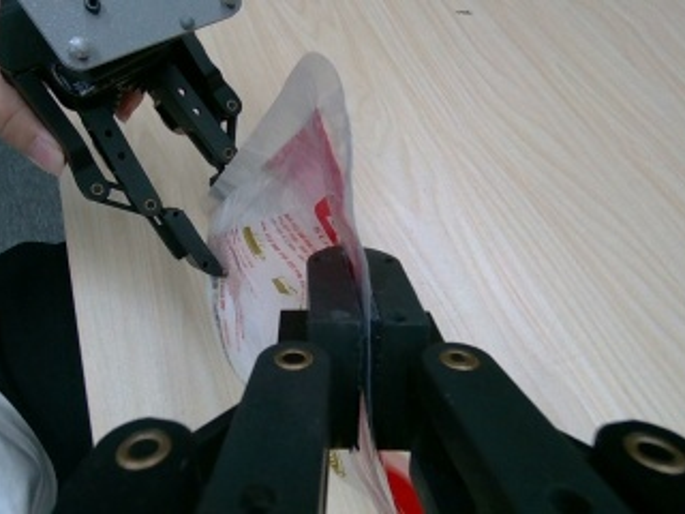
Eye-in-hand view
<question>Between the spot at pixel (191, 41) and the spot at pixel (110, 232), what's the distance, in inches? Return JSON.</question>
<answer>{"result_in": 6.6}</answer>
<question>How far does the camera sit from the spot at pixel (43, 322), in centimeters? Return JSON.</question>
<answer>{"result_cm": 35.1}</answer>
